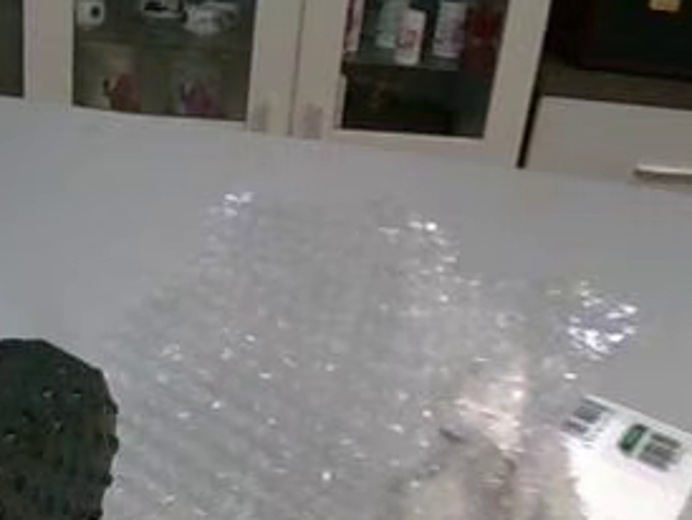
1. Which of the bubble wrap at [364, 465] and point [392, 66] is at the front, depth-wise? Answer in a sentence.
The bubble wrap at [364, 465] is closest.
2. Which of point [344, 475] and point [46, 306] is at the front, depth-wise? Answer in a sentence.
Point [344, 475] is closest.
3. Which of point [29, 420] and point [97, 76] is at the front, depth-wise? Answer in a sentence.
Point [29, 420] is closest.
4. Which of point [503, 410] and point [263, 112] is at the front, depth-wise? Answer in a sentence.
Point [503, 410] is closest.
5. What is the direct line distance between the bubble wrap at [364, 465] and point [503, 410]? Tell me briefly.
Around 3.5 centimetres.
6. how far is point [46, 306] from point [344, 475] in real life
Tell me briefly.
About 18.8 centimetres apart.
